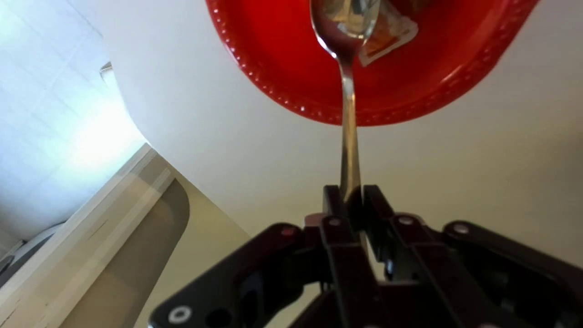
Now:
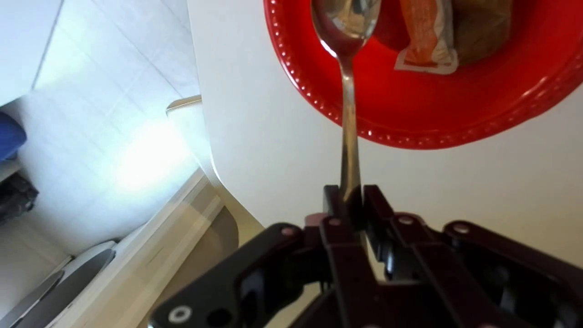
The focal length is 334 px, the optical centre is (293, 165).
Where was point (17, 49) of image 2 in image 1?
out of view
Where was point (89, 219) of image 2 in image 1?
[40, 201]
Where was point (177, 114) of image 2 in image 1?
[113, 76]
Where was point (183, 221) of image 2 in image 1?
[130, 193]
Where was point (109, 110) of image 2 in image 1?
[51, 80]
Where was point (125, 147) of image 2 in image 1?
[72, 122]
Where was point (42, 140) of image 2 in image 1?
out of view
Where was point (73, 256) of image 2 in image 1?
[24, 240]
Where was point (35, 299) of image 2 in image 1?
out of view
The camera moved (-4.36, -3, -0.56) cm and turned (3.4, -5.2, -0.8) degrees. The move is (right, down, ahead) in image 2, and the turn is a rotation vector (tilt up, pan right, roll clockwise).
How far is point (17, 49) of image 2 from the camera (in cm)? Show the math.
In image 1: out of view, so can't triangulate
Depth ~ 125.4 cm
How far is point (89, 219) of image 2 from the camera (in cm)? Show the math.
In image 1: (40, 201)
Lens distortion: small
Without the rotation = (40, 201) rotated by (-3.4, 5.2, 0.8) degrees = (83, 215)
Shift in x = 83 - 89 = -6 px, too small to triangulate
Depth ~ 220.4 cm
